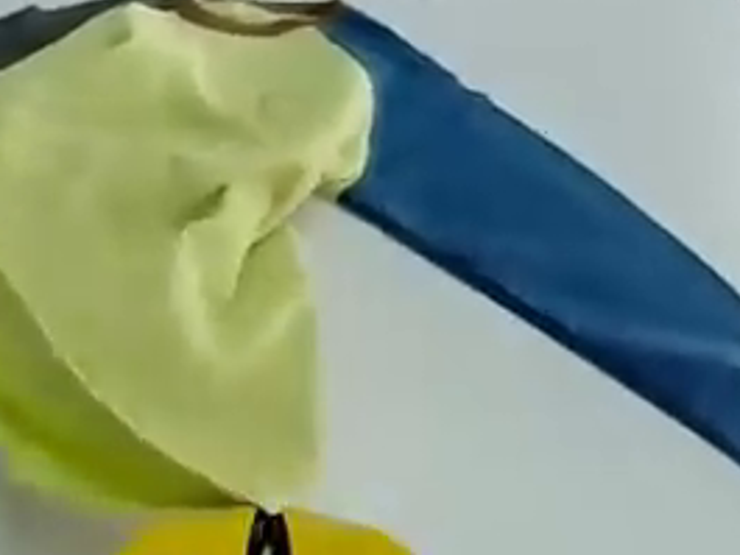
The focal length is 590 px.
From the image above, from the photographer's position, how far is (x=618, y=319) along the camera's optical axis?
0.255 metres

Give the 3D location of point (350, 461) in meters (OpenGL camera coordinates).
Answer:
(-0.005, -0.063, -0.196)

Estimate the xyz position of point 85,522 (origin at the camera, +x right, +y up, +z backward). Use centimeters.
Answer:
(-8.9, -8.3, -16.6)

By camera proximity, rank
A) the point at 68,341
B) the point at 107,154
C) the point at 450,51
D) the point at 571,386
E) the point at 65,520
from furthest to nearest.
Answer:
the point at 450,51 → the point at 107,154 → the point at 571,386 → the point at 68,341 → the point at 65,520

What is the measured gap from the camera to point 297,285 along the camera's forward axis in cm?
23.7

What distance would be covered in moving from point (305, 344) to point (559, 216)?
0.155 metres

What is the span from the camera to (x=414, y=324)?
0.235 metres

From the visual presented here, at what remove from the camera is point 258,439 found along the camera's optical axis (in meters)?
0.189

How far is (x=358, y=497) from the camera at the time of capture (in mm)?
189

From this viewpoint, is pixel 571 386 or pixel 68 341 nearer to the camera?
pixel 68 341

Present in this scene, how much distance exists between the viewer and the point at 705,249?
0.984 feet

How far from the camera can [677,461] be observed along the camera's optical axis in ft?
0.681

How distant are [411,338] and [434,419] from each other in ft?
0.114

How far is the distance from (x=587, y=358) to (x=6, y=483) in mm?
228

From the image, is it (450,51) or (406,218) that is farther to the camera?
(450,51)

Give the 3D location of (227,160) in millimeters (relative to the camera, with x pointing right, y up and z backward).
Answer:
(-67, 56, -272)

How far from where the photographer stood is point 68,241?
0.227 m

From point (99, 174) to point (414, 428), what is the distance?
18.4cm

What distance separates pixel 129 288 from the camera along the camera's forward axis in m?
0.214

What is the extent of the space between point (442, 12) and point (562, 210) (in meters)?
0.242

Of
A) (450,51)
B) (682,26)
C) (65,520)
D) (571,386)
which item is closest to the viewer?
(65,520)

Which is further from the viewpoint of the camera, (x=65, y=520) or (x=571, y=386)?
(x=571, y=386)

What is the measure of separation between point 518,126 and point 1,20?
40.6 centimetres
